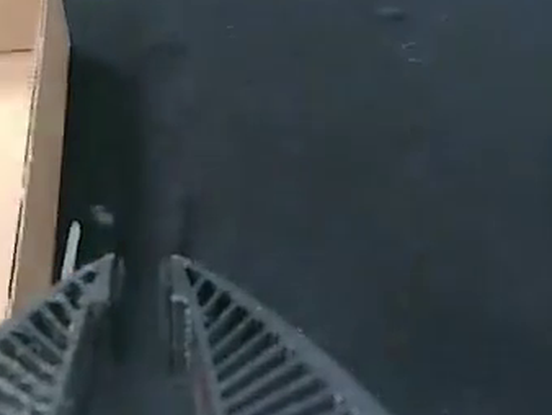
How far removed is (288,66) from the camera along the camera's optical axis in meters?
0.308

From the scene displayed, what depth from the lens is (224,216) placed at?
0.268 m

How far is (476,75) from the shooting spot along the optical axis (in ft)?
1.009

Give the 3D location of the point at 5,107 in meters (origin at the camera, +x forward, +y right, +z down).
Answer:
(0.283, -0.107, -0.040)

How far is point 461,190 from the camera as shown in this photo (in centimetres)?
28.1

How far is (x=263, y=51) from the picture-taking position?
0.312 metres

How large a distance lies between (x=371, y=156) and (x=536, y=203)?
0.059 metres

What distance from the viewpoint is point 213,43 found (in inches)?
12.34

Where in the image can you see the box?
(40, 97)

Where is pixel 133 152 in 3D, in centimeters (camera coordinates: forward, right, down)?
(28.0, -5.5, -2.1)

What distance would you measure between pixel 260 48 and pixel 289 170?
0.210 feet

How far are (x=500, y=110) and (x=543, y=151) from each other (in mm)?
22

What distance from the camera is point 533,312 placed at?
25.9 centimetres

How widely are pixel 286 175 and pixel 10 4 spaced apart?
126mm

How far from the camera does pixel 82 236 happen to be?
259mm
